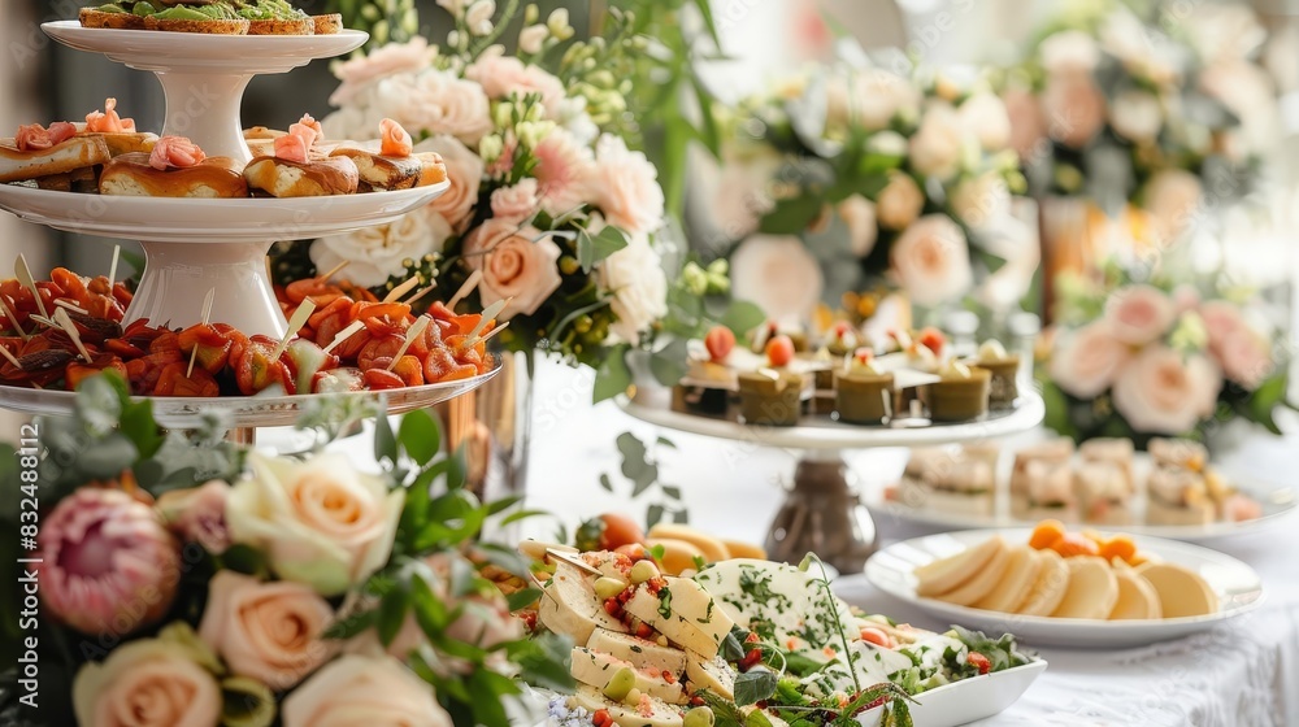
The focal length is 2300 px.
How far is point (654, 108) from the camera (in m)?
2.12
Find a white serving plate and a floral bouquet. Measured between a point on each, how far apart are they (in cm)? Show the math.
White serving plate: at (1068, 630), depth: about 161.0 cm
Floral bouquet: at (868, 181), depth: about 214.5 cm
Gap in the image plane: about 36.8 cm
Depth gap = 214.5 - 161.0 = 53.5 cm
Distance = sqrt(gap in the image plane^2 + depth gap^2) = sqrt(36.8^2 + 53.5^2) = 64.9 cm
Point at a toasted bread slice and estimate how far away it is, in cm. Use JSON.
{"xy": [199, 26], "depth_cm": 128.7}
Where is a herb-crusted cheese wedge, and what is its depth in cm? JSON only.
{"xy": [682, 614], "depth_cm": 134.7}
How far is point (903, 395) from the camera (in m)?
1.72
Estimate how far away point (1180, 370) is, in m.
2.13
